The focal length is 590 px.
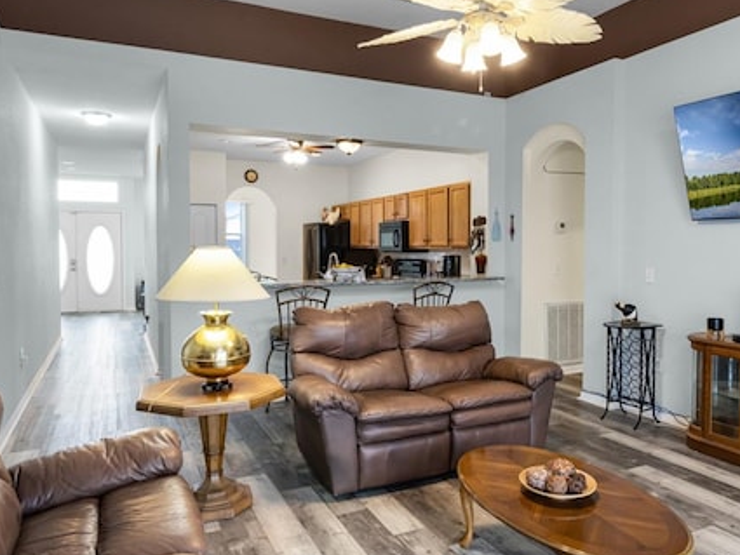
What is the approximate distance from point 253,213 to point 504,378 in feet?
24.5

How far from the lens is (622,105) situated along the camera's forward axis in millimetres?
4709

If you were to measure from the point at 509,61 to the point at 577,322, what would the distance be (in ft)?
13.1

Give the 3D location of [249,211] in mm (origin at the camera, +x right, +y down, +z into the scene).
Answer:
(-2078, -1161, 10434)

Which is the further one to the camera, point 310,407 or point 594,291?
point 594,291

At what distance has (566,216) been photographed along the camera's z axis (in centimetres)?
605

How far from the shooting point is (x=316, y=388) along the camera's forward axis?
3.21 metres

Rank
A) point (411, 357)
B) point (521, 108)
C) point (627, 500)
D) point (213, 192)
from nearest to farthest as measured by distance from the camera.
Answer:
point (627, 500)
point (411, 357)
point (521, 108)
point (213, 192)

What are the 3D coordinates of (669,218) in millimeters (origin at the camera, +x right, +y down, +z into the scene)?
(2292, -453, 4350)

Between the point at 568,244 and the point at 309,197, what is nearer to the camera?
the point at 568,244

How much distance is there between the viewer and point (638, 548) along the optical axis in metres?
1.82

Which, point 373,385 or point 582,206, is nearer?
point 373,385

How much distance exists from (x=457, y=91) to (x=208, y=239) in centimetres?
454

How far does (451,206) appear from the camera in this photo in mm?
7008

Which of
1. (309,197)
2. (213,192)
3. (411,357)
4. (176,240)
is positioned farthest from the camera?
(309,197)

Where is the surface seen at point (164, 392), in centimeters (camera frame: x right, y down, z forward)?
(-105, 59, 313)

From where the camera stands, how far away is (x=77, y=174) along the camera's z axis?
11634mm

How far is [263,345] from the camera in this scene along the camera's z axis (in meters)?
5.26

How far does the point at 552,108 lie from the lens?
17.6 feet

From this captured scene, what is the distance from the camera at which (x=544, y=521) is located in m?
2.01

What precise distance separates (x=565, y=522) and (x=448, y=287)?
3.95 metres

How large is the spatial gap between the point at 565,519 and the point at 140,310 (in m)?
11.5

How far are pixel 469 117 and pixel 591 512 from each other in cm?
459
